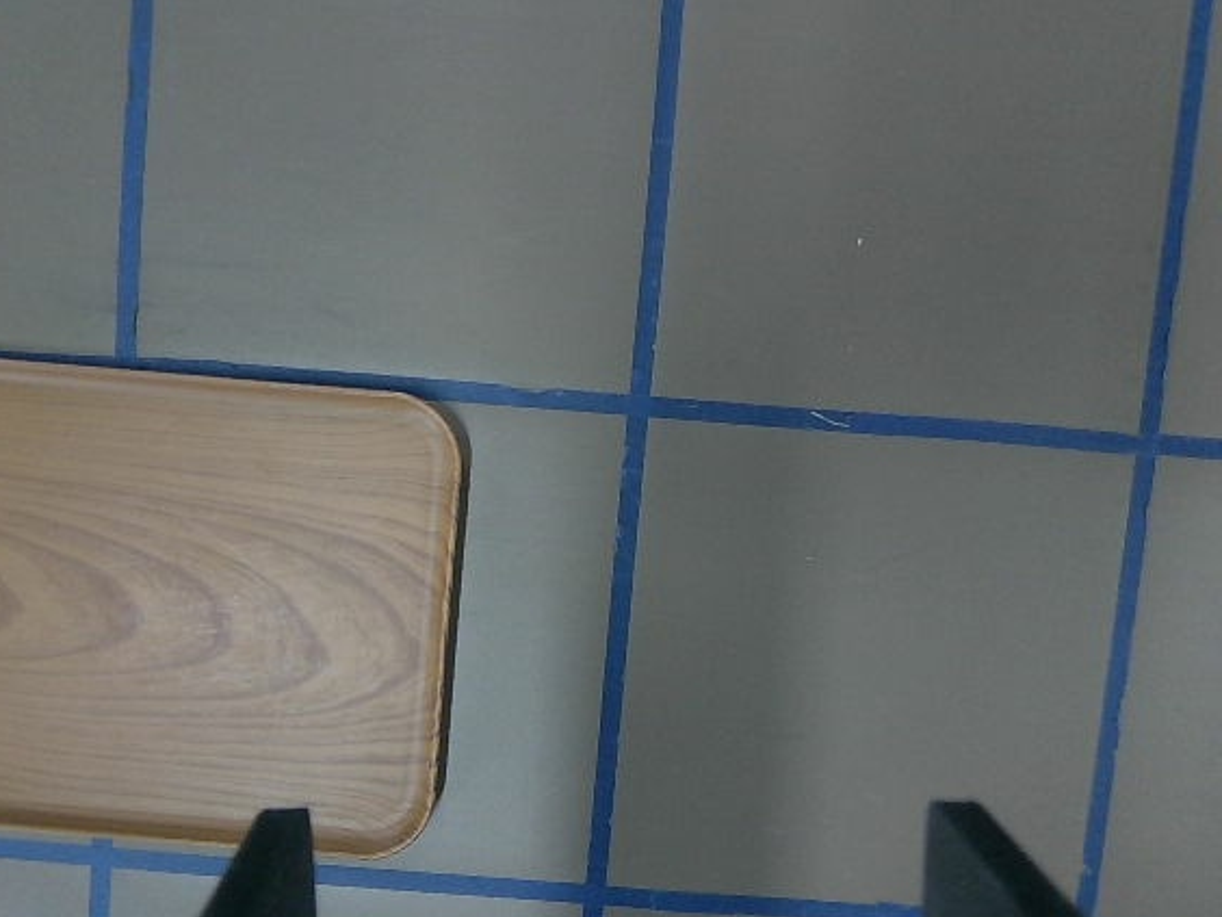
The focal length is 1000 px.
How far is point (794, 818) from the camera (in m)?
0.49
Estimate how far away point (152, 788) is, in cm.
49.0
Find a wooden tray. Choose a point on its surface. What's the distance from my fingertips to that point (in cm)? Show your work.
Where the fingertips would meet: at (612, 830), depth ≈ 16.0 cm
Wooden tray: at (146, 601), depth ≈ 48.4 cm
Forward = object depth - fingertip depth = 48.4 - 16.0 = 32.4 cm
Right of the fingertips ≈ -19.9 cm
Down from the fingertips ≈ 0.6 cm
Distance = √(forward² + right² + down²) = √(32.4² + (-19.9)² + 0.6²) = 38.0 cm
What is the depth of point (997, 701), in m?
0.49
